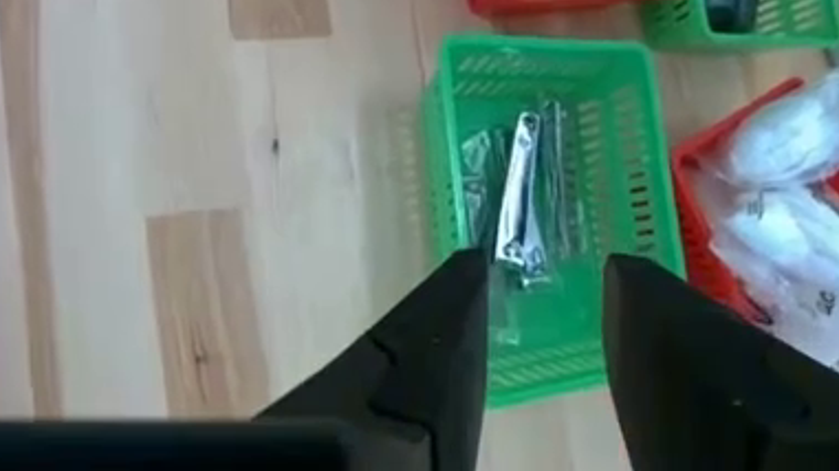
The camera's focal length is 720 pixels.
Euclidean distance to the green basket at (531, 214) from fingertips ... 0.24 m
